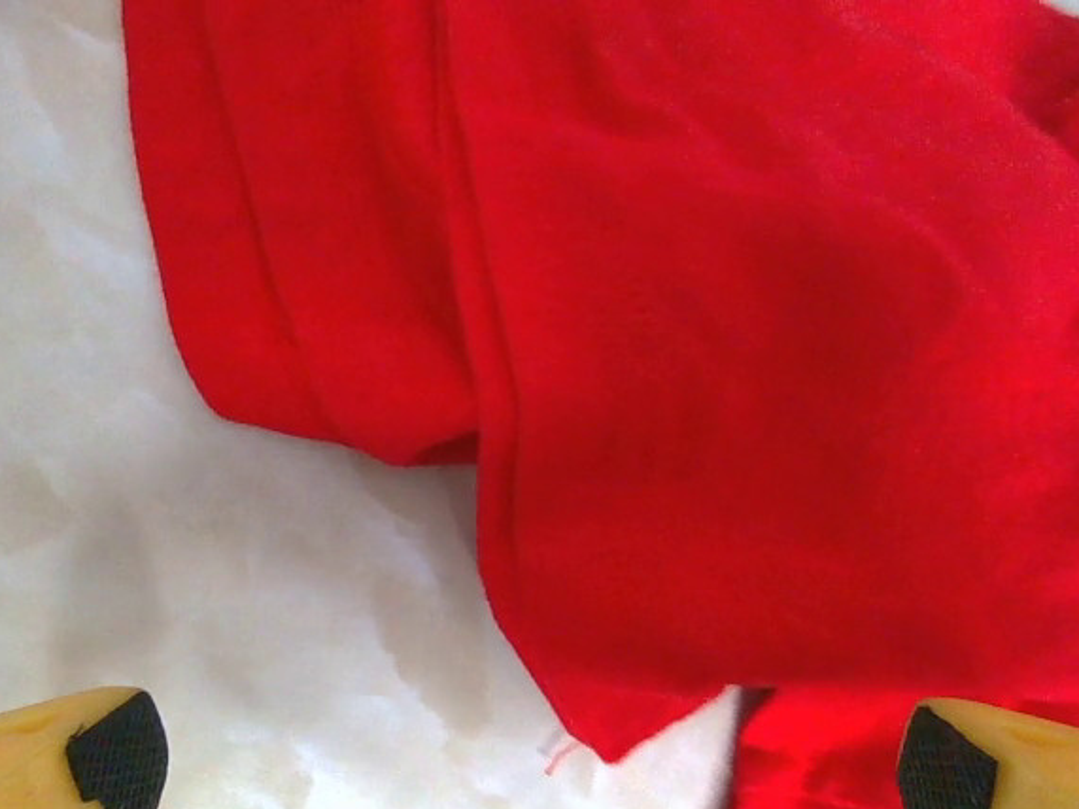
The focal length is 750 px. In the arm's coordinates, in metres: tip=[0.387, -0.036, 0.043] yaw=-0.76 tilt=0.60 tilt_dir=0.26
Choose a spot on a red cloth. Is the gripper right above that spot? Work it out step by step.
Red cloth: at (760, 288)
Where the gripper would land: (469, 678)
Gap right in the picture ≈ 0.038 m
Gap up in the picture ≈ 0.061 m
Picture right, in the arm's axes = (cos(yaw), sin(yaw)) = (cos(-0.76), sin(-0.76)) = (0.725, -0.689)
Picture up, in the arm's axes = (-sin(yaw), cos(yaw)) = (0.689, 0.725)
Move = gap right × picture right + gap up × picture up = 0.038 × (0.725, -0.689) + 0.061 × (0.689, 0.725) = (0.070, 0.018) m
Target = tip + move = (0.387, -0.036) + (0.070, 0.018) = (0.457, -0.018) m
Distance to move = √(0.070² + 0.018²) = 0.072 m
Lined up (within 0.02 m)? 0.072 ≥ 0.02, so no
